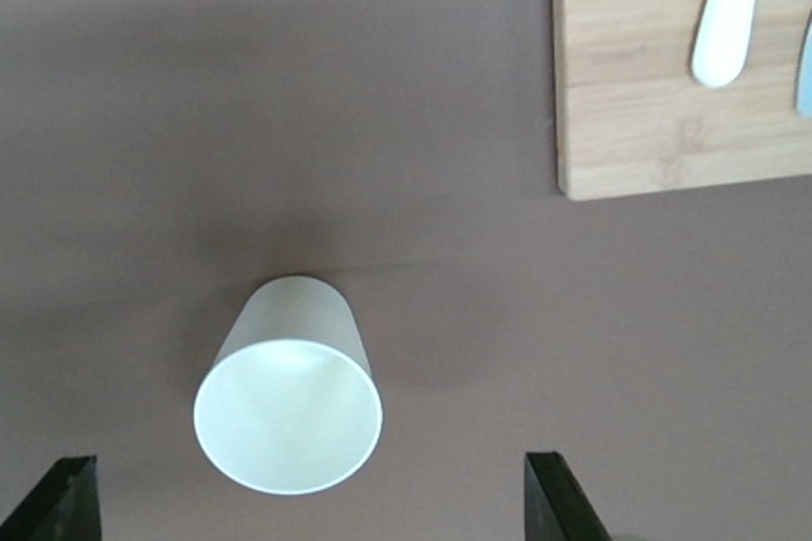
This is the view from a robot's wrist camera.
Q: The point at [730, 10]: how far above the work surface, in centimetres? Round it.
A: 2
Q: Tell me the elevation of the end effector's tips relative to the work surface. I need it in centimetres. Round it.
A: 19
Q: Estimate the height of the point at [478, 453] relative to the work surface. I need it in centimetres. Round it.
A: 0
